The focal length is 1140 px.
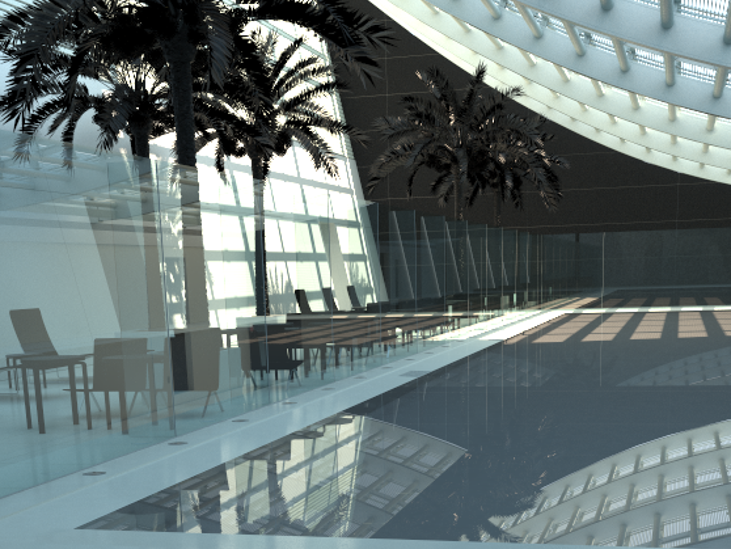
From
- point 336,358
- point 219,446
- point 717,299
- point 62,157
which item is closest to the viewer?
point 62,157

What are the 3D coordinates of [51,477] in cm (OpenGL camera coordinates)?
(-254, -159, -911)

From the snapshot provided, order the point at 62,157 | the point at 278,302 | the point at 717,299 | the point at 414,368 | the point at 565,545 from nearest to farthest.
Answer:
the point at 565,545, the point at 62,157, the point at 278,302, the point at 414,368, the point at 717,299

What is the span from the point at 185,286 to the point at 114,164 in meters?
1.73

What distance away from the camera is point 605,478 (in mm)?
8721

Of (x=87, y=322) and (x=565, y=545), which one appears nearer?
(x=565, y=545)

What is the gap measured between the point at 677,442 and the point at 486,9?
16693 millimetres

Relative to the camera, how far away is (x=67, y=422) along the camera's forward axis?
943 cm

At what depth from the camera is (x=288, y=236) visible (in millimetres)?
15204

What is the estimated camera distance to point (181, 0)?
15.0 m

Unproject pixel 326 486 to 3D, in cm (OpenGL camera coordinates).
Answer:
(-30, -160, -873)

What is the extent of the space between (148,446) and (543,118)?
103ft

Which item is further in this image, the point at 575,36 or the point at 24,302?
the point at 575,36

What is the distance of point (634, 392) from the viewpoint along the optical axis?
14.8 metres

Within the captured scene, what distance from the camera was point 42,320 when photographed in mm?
9202

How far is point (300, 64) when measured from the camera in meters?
26.5

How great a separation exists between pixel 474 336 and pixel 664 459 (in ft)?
60.0

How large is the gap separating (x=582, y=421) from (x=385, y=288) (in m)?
8.31

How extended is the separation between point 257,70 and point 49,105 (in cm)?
622

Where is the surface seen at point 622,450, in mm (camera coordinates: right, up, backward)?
(2286, -1520, -10111)

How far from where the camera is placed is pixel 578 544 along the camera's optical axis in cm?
660

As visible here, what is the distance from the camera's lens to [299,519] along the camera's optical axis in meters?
7.54

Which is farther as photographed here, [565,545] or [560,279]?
[560,279]
